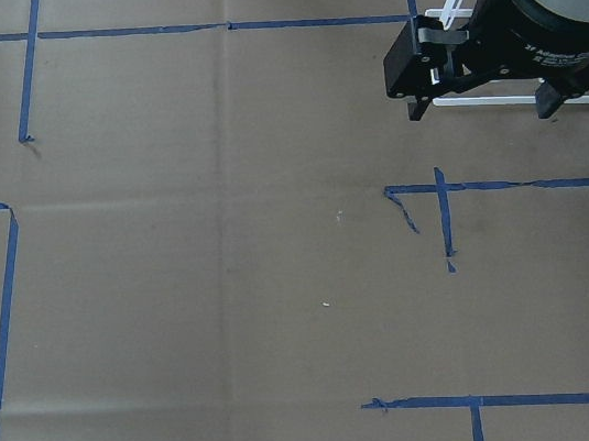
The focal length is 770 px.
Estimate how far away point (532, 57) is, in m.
0.42
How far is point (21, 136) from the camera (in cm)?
93.6
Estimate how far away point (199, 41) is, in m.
0.98
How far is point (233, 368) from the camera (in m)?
0.80
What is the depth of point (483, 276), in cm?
83.0
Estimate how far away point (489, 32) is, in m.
0.43
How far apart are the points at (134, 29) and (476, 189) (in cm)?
46.5
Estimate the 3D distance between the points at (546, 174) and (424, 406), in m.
0.31
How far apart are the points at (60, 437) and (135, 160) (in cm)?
32.4
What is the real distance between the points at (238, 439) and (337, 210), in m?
0.28
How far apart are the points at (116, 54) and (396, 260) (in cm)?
43.2
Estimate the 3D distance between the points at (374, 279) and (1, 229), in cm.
42.3
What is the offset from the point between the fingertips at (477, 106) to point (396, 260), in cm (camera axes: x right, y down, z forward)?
1.3, 13.0, 28.7
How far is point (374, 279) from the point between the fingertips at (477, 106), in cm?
31.7
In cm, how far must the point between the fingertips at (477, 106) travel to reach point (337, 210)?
32.8
